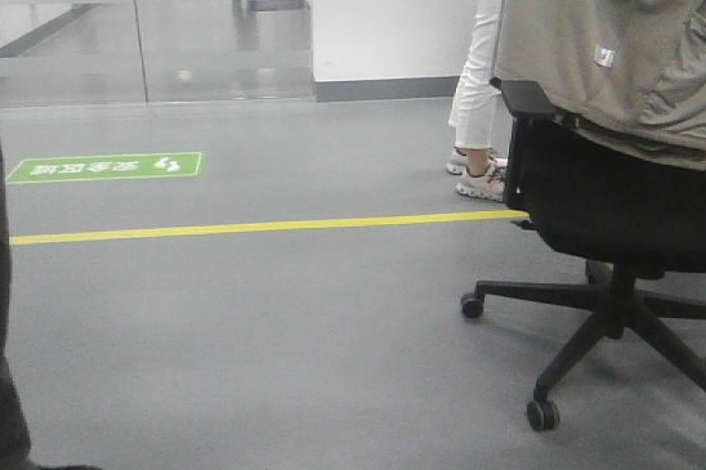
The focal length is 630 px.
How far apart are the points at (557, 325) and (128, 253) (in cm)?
124.2
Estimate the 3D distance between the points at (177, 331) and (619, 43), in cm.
122.8
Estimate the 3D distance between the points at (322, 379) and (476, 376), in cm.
34.5
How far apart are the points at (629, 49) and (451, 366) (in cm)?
79.2
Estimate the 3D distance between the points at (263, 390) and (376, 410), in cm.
25.6
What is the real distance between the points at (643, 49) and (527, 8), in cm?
24.8
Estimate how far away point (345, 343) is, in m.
1.547
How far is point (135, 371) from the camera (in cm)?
146.9
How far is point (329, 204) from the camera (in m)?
2.321
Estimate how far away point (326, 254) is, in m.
1.954
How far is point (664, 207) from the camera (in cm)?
114.5
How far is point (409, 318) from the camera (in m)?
1.623
